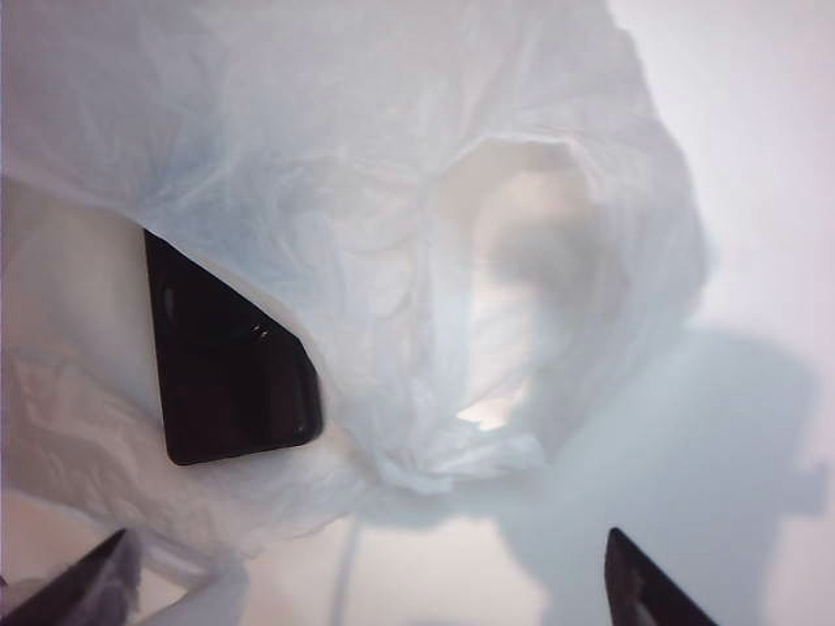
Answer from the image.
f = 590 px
- What's the spacing between the jaw tips and the bag located at 392,196? Answer in centimetres. Format: JSON
- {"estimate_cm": 18.9}
